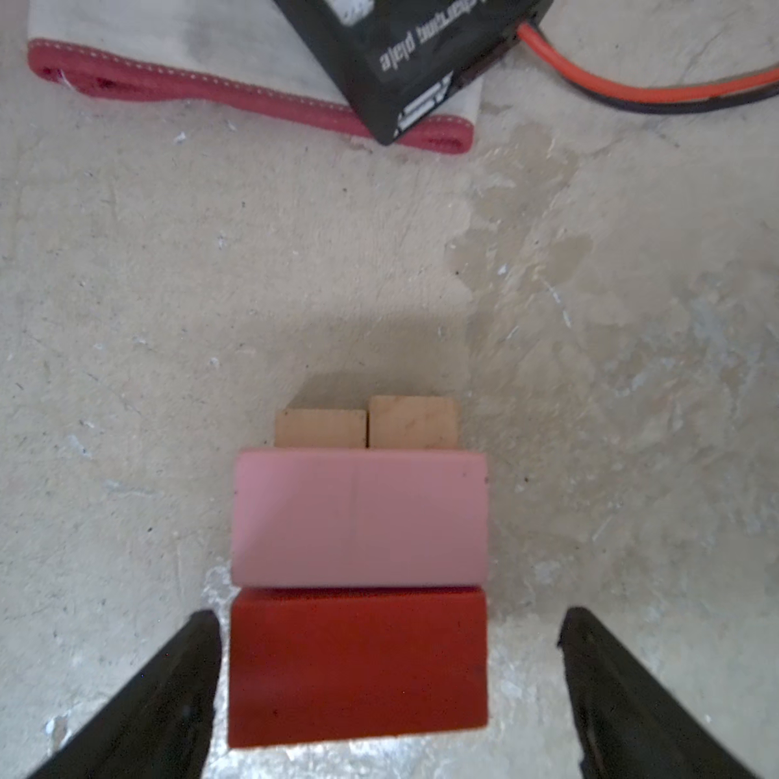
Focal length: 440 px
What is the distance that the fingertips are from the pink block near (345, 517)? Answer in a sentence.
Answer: The distance separating the pink block near (345, 517) from the fingertips is 1.0 inches.
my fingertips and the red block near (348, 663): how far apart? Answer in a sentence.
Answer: The Euclidean distance from the gripper fingertips to the red block near (348, 663) is 0.4 inches.
